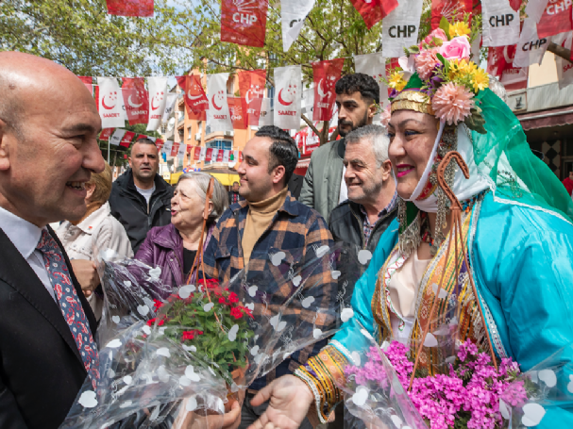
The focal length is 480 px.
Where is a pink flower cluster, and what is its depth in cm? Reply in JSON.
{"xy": [453, 388], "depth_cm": 64.6}
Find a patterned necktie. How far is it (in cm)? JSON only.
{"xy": [69, 305], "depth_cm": 73.9}
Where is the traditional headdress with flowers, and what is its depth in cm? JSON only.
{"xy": [466, 134], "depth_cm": 78.2}
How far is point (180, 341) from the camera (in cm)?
73.4
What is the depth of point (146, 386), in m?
0.650
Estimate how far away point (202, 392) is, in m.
0.663
